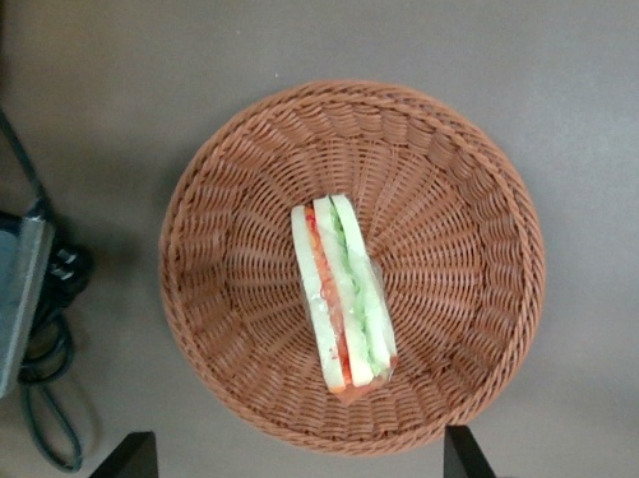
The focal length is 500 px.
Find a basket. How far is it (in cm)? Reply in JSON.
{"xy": [217, 273], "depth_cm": 41.5}
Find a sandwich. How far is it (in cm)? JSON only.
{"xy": [342, 297], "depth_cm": 33.4}
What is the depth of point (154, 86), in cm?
40.1
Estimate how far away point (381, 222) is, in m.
0.40
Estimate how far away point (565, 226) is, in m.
0.41
